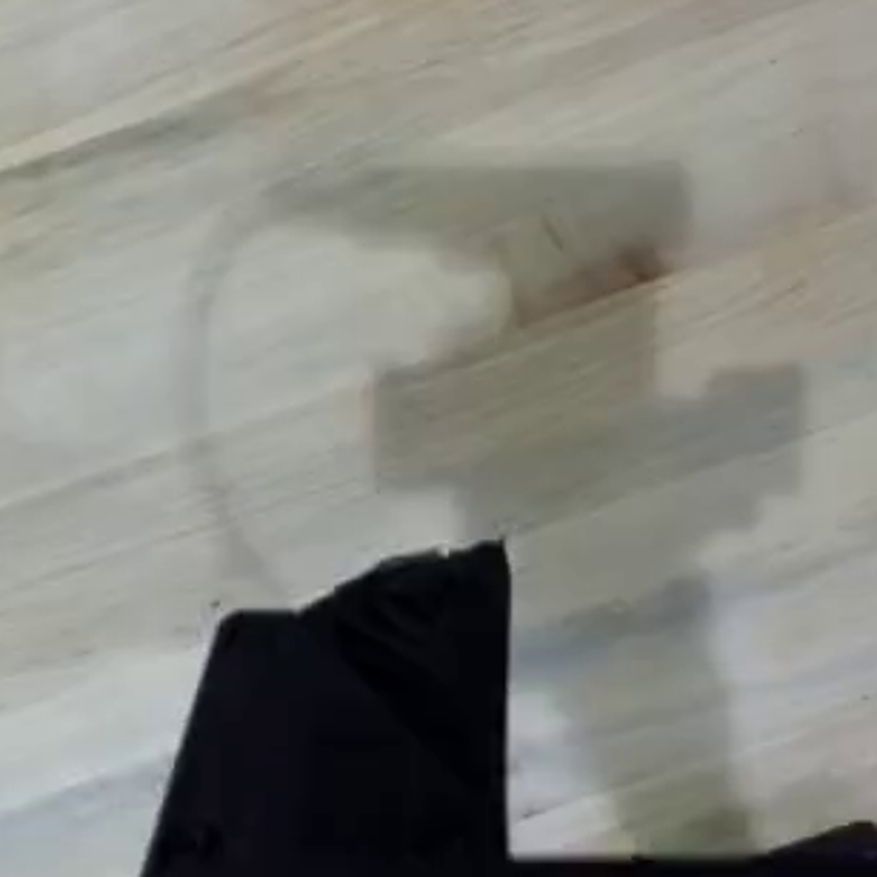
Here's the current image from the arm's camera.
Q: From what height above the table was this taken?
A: The camera is 48.0 cm above the table.
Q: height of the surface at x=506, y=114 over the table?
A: Relative to the table, the height of the surface at x=506, y=114 is 0.0 cm.
